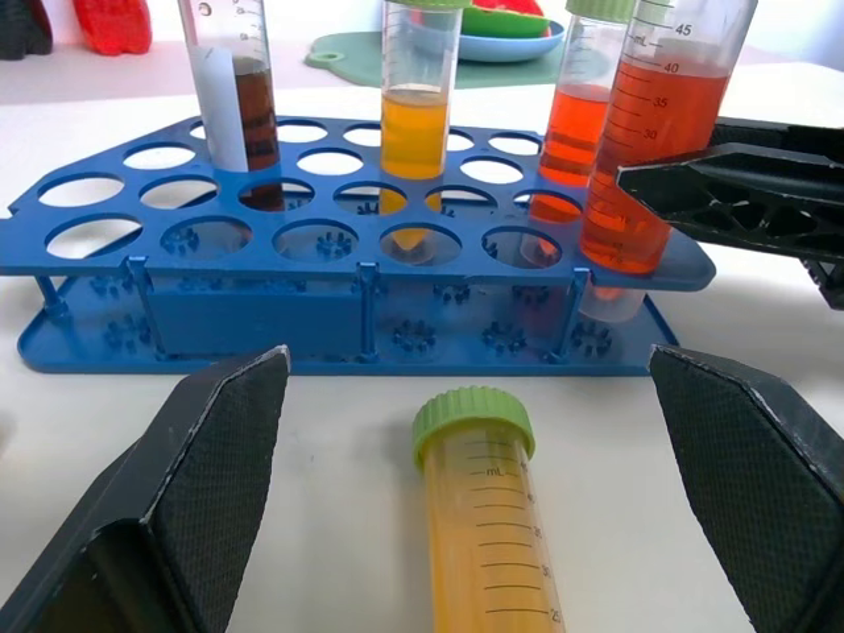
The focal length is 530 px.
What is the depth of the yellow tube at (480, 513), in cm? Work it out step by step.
Actual size ~ 2.7 cm
Edges: (428, 519), (535, 507)
Size in pixels = sqrt((535 - 428)**2 + (519 - 507)**2) = 108 px
Distance = focal length * actual size / size in pixels = 530 * 2.7 / 108 = 13.2 cm
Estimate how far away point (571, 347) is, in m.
0.202
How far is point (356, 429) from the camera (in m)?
0.168
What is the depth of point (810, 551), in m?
0.060
